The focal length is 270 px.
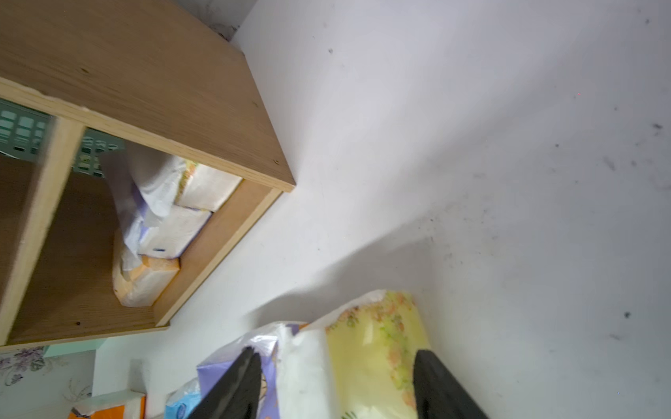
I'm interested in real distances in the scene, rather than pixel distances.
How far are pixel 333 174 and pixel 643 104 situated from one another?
0.19 m

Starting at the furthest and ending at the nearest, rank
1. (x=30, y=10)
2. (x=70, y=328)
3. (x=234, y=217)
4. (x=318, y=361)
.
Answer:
(x=70, y=328)
(x=234, y=217)
(x=30, y=10)
(x=318, y=361)

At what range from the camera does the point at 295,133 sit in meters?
0.28

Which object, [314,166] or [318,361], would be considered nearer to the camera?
[318,361]

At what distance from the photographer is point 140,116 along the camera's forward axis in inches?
6.56

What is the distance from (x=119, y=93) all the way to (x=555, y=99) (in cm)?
26.2

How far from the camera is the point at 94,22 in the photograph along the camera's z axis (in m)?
0.19

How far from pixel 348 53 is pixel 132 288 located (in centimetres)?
38.7

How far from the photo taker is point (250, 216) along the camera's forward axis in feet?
0.90

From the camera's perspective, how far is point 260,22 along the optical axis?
15.02 inches

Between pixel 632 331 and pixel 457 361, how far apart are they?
0.259 ft

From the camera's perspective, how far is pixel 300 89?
0.29 metres

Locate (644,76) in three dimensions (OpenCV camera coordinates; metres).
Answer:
(0.151, -0.060, 0.133)

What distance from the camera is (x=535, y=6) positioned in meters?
0.17

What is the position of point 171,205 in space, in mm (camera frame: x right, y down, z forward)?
(-168, -4, 268)

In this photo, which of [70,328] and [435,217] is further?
[70,328]

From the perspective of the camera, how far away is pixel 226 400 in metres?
0.07

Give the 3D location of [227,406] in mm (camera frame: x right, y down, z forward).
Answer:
(-31, 52, 73)

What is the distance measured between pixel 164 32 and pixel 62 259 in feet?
1.04

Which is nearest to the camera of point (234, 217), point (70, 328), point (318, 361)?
point (318, 361)

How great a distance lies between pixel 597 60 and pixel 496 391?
174 millimetres

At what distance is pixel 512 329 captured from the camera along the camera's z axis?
0.479 ft
